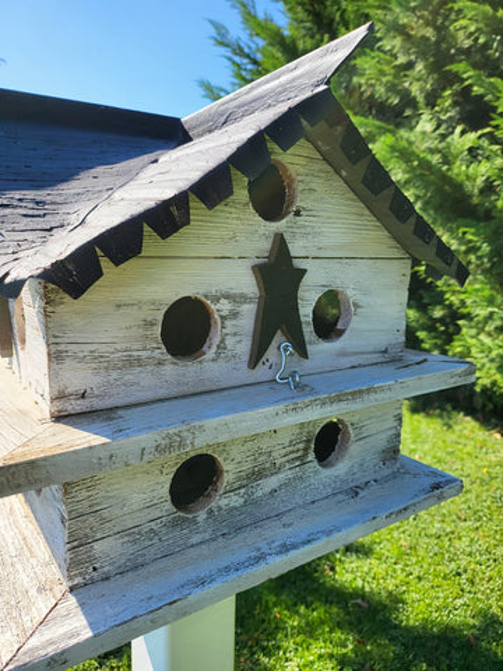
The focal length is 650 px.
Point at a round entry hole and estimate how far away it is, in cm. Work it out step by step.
Position in the image: (189, 329)
Opposite edges: (182, 359), (196, 297)
Size in the image = sqrt((196 - 182)^2 + (359 - 297)^2) = 64 px
Real size: about 5.4 cm
Distance = focal length * real size / size in the image = 650 * 5.4 / 64 = 54.8 cm
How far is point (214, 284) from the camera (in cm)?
39.2
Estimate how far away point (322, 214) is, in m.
0.440
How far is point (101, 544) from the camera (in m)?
0.367
